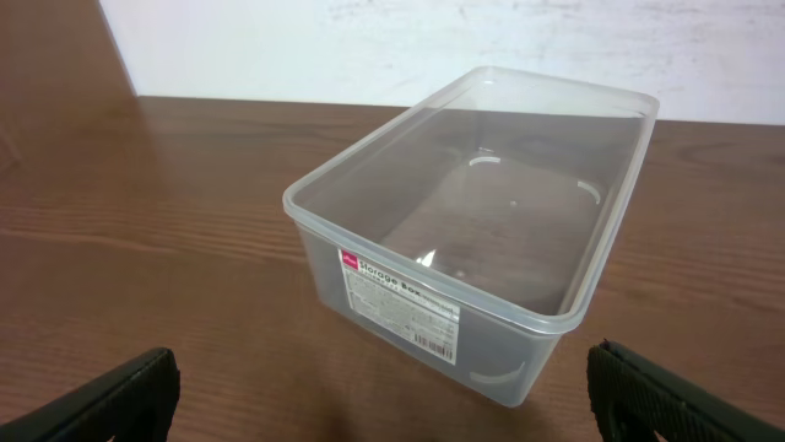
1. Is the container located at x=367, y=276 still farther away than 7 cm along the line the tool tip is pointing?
Yes.
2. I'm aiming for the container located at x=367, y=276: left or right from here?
Easy: left.
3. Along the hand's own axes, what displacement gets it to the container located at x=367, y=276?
Shift 1.6 cm left, 5.7 cm down and 12.1 cm forward.
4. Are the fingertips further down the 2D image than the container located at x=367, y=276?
Yes.
